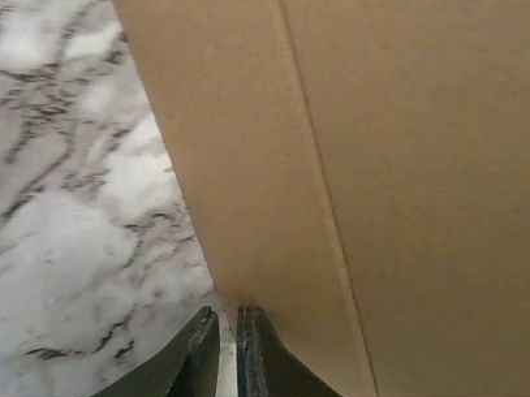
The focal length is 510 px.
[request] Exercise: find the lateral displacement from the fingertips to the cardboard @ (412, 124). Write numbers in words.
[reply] right three centimetres
